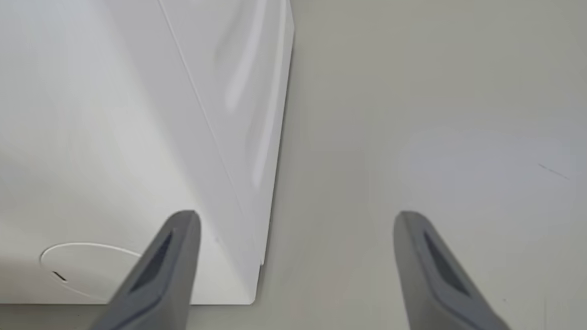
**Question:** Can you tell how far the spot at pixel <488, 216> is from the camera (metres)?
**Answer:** Estimated at 0.447 metres.

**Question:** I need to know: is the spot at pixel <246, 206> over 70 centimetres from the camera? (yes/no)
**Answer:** no

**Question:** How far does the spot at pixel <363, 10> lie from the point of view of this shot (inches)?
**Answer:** The depth is 26.8 inches.

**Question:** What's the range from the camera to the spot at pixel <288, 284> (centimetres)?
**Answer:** Approximately 44.1 centimetres.

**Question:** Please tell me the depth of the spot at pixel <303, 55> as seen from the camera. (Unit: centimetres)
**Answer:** Estimated at 64.1 centimetres.

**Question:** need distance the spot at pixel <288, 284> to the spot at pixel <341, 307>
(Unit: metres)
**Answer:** Looks like 0.051 metres.

